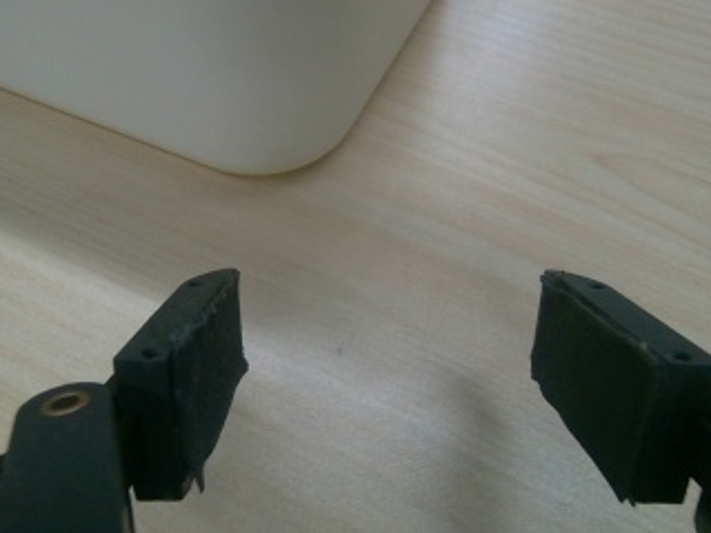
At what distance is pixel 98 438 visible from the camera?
5.5 centimetres

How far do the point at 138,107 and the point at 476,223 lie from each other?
105mm

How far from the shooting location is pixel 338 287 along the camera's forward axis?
13.4 cm

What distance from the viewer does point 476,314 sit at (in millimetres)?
133

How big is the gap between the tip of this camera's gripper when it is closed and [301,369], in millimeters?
28

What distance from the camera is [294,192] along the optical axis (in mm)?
149

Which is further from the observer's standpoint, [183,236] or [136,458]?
[183,236]

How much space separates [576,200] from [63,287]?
0.155 meters

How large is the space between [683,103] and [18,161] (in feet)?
0.775

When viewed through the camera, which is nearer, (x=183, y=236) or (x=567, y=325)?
(x=567, y=325)

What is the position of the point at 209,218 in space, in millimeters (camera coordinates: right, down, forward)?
(-43, -14, 142)

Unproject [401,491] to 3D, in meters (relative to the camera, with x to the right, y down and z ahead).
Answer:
(0.010, 0.051, 0.109)

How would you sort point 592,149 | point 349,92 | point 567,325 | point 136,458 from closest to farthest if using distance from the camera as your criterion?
1. point 136,458
2. point 567,325
3. point 349,92
4. point 592,149

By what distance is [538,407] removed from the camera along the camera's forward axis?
0.122 meters

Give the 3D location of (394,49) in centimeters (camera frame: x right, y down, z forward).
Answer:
(1.4, -7.8, 17.4)

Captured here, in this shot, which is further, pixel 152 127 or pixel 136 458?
pixel 152 127

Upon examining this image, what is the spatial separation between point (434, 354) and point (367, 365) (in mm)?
18

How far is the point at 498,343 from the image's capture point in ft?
0.426

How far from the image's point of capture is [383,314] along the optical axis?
0.131 m

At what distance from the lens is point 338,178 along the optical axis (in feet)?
0.503

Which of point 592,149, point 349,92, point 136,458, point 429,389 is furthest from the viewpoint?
point 592,149

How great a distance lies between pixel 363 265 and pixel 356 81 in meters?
0.055

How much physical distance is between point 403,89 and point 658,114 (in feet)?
0.315

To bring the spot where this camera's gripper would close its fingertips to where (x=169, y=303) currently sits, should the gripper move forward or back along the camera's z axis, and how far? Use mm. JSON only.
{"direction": "back", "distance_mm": 33}

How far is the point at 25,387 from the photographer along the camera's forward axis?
0.114 meters

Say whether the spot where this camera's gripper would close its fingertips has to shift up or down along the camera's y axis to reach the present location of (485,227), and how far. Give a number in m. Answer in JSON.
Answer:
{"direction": "up", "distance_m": 0.020}

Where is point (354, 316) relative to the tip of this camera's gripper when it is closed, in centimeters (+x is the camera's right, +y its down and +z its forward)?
(-0.6, 0.5, 1.8)
